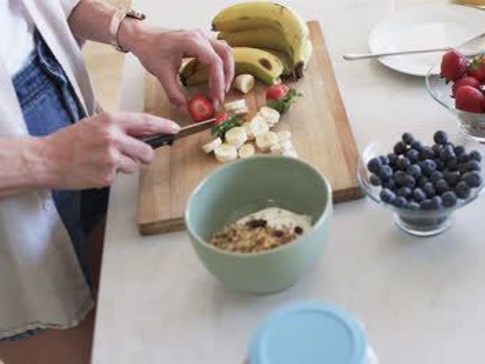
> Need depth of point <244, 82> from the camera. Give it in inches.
43.4 in
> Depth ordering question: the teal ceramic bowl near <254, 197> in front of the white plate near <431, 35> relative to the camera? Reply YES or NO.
YES
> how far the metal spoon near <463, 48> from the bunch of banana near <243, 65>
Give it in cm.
26.7 cm
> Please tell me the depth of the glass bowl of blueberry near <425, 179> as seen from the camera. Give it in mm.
884 mm
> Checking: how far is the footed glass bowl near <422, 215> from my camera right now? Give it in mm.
873 mm
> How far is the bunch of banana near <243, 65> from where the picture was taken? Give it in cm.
112.4 cm
